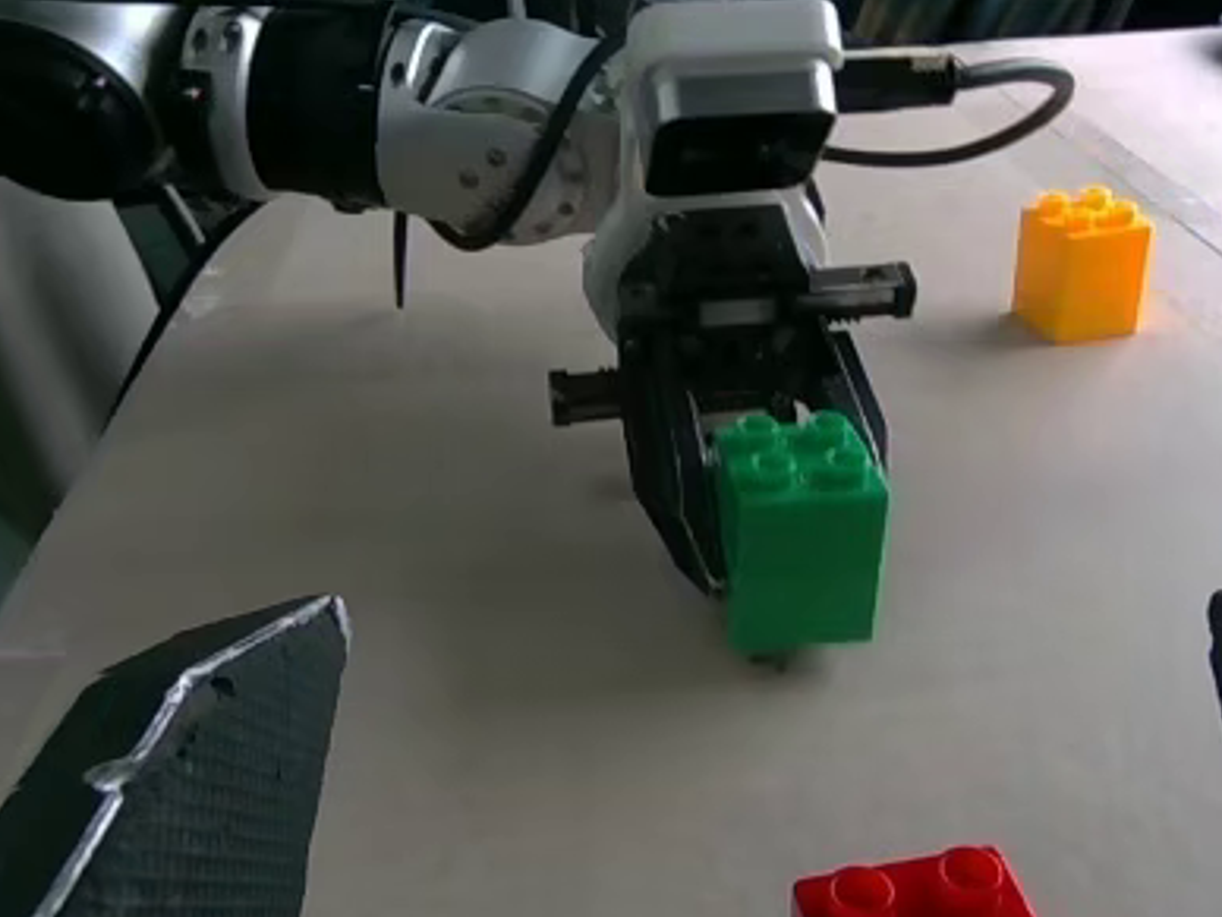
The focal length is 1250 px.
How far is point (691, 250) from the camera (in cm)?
30.4
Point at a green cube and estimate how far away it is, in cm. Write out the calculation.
Position in the image: (804, 499)
Edges: (797, 427), (813, 644)
Size in the image = sqrt((813 - 797)^2 + (644 - 427)^2) = 218 px
Real size ≈ 4.5 cm
Depth = focal length * real size / size in the image = 1250 * 4.5 / 218 = 25.8 cm
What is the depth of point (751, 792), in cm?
23.9
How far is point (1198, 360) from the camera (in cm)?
38.3
